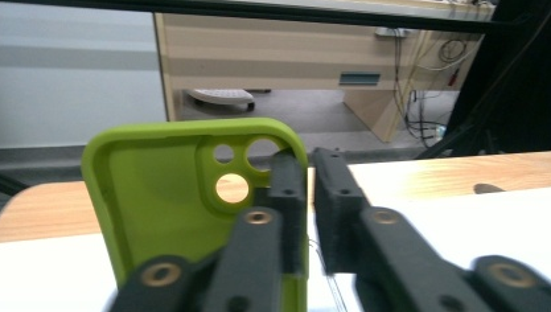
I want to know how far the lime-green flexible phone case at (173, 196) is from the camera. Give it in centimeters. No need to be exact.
Approximately 12cm.
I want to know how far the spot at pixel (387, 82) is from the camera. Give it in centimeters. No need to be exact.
Approximately 148cm.
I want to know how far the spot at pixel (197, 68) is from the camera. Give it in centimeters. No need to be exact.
Approximately 123cm.
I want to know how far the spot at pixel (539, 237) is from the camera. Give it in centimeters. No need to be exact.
Approximately 29cm.
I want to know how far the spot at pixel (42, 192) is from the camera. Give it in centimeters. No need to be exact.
Approximately 30cm.
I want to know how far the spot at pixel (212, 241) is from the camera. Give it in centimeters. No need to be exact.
Approximately 14cm.
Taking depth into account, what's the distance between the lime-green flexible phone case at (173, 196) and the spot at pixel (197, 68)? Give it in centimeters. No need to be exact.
Somewhere around 121cm.
